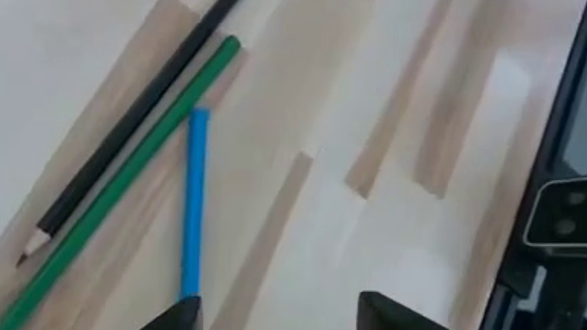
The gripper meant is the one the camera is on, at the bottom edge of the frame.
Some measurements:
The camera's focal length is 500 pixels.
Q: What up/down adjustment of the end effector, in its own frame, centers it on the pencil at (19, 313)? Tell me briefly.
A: The gripper should go 3.5 cm down.
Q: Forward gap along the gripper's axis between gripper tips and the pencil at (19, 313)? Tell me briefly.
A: I'd say 6.1 cm.
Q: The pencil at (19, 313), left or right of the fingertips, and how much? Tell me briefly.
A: About 8.8 cm left, I think.
